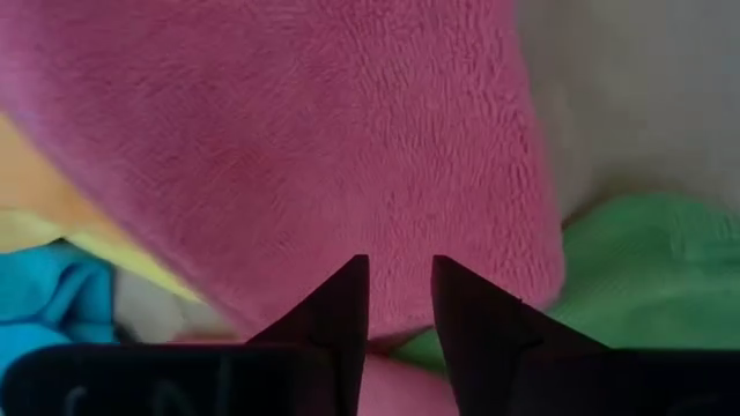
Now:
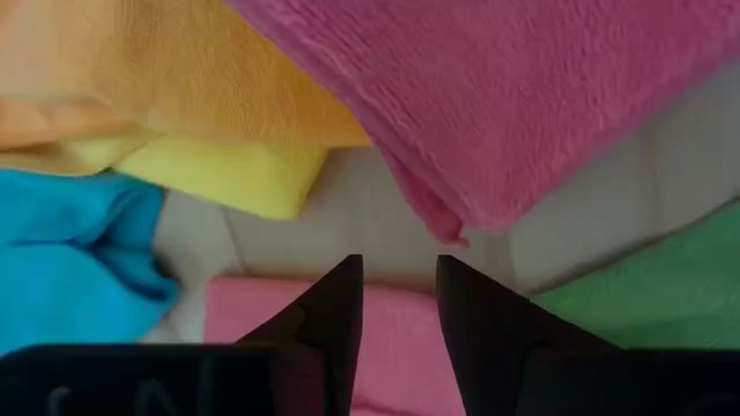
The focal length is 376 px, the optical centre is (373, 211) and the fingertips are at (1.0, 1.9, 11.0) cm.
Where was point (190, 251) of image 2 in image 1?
[143, 320]
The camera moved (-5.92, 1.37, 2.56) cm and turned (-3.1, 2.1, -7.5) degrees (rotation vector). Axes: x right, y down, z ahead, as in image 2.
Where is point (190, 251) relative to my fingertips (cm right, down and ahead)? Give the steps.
Match in image 1: (143, 320)
Lens distortion: small
With the camera's turn undone = (143, 320) rotated by (3.1, -2.1, 7.5) degrees = (115, 269)
Shift in x = 115 - 190 = -75 px
Pixels from centre = 115 - 373 = -258 px
Depth = (focal length × move right - pixels from centre × move ahead) / shift = (376 × (-5.92) - (-258) × 2.56) / (-75) = (-2225.92 - (-660.48)) / (-75) = -1565.44 / (-75) = 20.9 cm
Right of the camera = (x - centre x) × depth / focal length = (190 - 373) × 20.9 / 376 = -10.2 cm
Down from the camera = (y - centre y) × depth / focal length = (251 - 211) × 20.9 / 376 = 2.2 cm
Offset = (right, down, depth) - fingertips = (-10.2, 2.2, 20.9) - (1.0, 1.9, 11.0) = (-11.2, 0.3, 9.9) cm
If I closed now, would that point be between the fingertips? no
